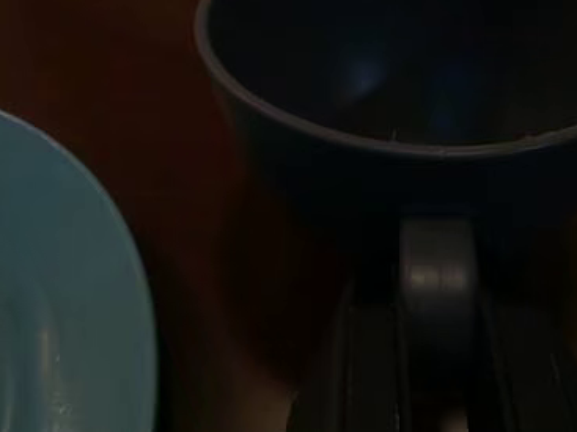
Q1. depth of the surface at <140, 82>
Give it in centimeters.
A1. That's 22.7 centimeters.

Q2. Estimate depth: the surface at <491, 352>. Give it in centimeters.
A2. I'd estimate 7.8 centimeters.

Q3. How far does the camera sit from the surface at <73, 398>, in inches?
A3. 5.2 inches.

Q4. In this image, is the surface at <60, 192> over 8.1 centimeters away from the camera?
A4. Yes

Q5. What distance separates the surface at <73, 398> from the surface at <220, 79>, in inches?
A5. I'd say 2.8 inches.

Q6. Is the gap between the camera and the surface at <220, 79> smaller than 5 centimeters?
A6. No

